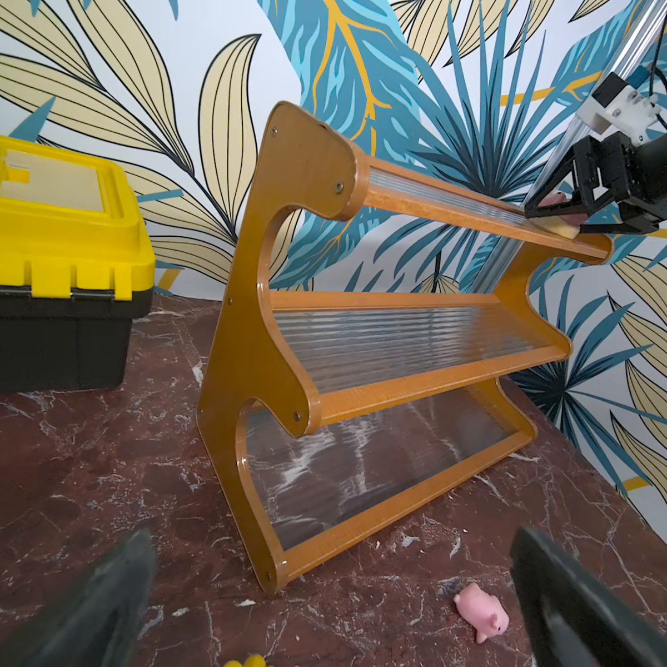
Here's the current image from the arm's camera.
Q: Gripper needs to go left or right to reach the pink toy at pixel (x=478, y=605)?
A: right
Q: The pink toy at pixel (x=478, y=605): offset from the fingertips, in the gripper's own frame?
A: Right: 138 millimetres, down: 285 millimetres, forward: 142 millimetres
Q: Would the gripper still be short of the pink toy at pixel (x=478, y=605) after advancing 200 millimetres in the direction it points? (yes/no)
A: No
